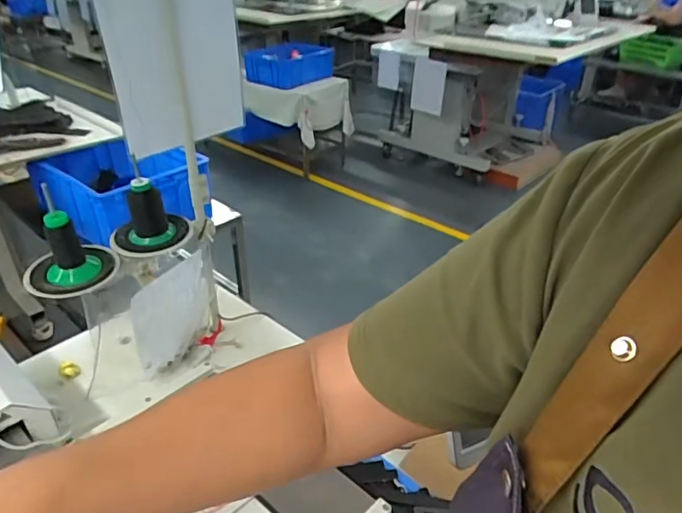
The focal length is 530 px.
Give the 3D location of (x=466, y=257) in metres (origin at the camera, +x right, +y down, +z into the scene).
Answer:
(0.070, 0.001, 0.300)

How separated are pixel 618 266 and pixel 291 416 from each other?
21.9 centimetres

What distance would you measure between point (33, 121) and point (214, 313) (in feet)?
4.236

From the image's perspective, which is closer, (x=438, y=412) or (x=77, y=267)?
(x=438, y=412)

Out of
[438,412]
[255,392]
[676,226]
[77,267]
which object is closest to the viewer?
[676,226]

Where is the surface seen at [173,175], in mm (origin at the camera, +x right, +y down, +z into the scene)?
(-476, -227, 1515)

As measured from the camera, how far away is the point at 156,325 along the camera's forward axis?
0.909 meters

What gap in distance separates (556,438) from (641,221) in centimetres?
10.0

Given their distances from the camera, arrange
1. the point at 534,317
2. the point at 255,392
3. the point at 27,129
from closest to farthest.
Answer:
the point at 534,317 → the point at 255,392 → the point at 27,129

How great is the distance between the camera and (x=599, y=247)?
0.232 m

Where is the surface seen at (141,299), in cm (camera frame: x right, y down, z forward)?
(-32.2, 7.0, 85.7)

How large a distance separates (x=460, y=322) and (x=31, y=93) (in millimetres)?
2280

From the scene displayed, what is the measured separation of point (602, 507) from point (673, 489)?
3.1cm

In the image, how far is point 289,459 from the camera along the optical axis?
0.347 m

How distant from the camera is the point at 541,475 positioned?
0.235 meters

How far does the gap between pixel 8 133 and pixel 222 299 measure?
3.663 ft

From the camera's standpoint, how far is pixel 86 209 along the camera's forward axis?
4.742ft

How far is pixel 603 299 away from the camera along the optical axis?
9.03 inches

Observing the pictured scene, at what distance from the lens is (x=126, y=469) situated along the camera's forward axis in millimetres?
280

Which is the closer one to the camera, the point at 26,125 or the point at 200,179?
the point at 200,179

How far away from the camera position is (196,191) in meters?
0.894

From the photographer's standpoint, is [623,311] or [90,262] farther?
[90,262]

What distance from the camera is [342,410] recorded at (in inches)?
13.59
